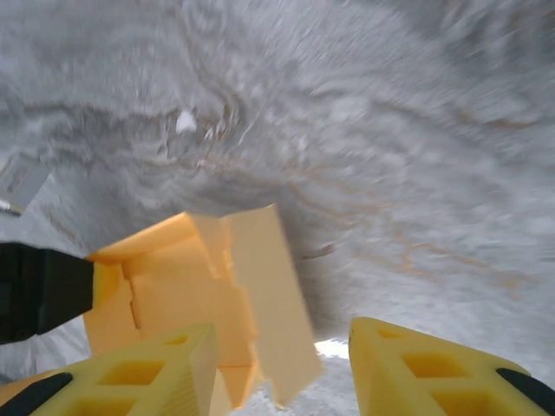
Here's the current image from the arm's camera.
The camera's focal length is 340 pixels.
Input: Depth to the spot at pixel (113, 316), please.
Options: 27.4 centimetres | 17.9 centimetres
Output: 27.4 centimetres
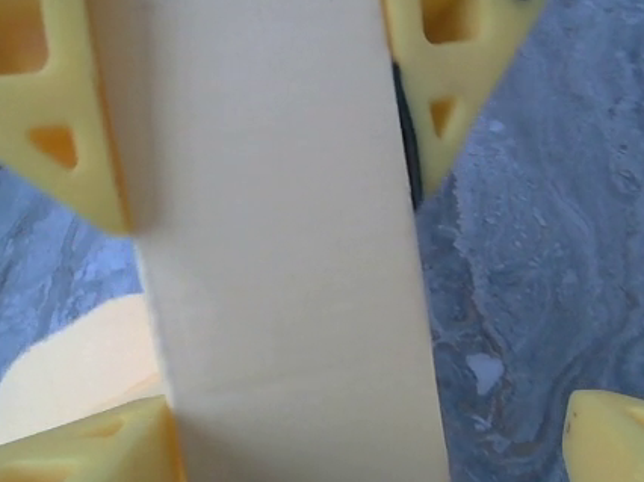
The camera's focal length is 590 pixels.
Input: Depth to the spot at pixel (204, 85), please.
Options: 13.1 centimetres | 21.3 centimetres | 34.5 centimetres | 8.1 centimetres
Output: 8.1 centimetres
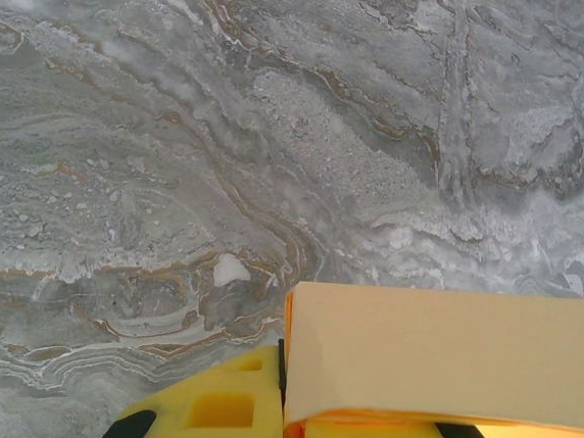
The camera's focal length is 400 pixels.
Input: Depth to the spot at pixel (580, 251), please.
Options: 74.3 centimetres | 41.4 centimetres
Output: 41.4 centimetres
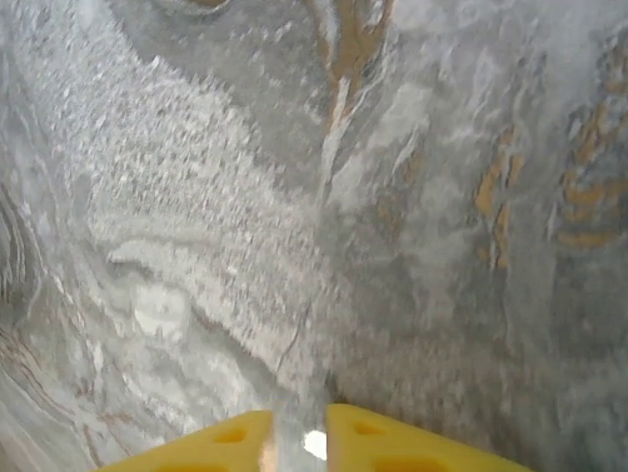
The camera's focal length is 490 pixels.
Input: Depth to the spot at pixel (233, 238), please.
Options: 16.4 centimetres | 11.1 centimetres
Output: 11.1 centimetres
